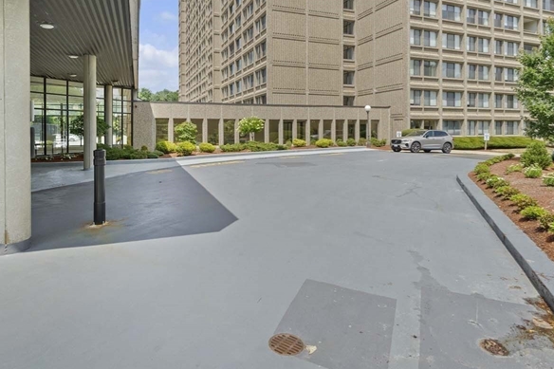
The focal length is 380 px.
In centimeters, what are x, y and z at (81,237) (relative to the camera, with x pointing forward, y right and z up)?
(657, -337, -87)

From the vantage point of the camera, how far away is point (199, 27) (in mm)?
68436

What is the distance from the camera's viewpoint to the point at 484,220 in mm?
8302

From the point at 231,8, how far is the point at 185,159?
35.5 metres

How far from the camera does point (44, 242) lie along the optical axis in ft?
20.7

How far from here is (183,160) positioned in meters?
21.4

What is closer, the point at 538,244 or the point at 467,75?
the point at 538,244

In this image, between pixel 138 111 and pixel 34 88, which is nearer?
pixel 34 88

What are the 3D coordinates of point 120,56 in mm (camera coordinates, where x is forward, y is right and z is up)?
(15689, -6797, 5590)

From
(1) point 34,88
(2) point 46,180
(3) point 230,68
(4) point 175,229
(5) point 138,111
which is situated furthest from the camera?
(3) point 230,68

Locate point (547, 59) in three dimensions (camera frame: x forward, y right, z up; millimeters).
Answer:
(15254, 10746, 5066)

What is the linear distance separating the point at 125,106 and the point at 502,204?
80.7 feet

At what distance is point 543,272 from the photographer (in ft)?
16.6

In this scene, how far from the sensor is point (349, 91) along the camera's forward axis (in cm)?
4343

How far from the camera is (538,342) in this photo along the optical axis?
12.4 feet

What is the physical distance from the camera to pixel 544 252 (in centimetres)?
583

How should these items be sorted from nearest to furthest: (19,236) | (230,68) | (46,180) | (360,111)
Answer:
(19,236)
(46,180)
(360,111)
(230,68)

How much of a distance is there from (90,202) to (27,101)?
13.8ft

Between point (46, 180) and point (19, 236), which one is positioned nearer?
point (19, 236)

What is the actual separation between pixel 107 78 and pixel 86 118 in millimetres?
6679

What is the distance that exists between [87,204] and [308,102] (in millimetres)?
32581

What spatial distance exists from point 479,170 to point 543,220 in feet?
25.9

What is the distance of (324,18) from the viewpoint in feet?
130
